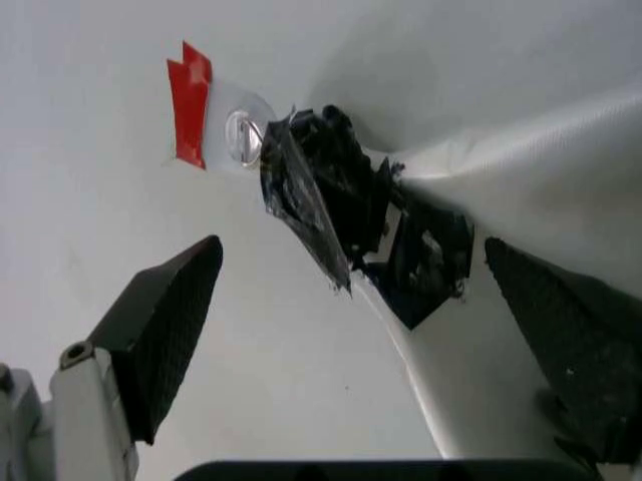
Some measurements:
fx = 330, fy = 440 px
Estimate the camera's range to the surface at <236, 435>. Approximately 37.5 centimeters.
Estimate the camera's range to the single hook at <244, 136>. Approximately 21.1 centimeters.
Estimate the camera's range to the surface at <90, 236>. Approximately 34.2 centimeters.
Estimate the camera's range to the surface at <222, 229>. Approximately 25.5 centimeters.
Estimate the camera's range to the surface at <113, 139>. Approximately 26.7 centimeters.
Estimate the camera's range to the surface at <237, 391>. Approximately 33.7 centimeters.
How much more distant from the viewpoint is the surface at <349, 395> than the surface at <539, 123>? Approximately 13.0 centimeters.
What distance separates the single hook at <244, 136> from the surface at <349, 395>? Approximately 17.0 centimeters.
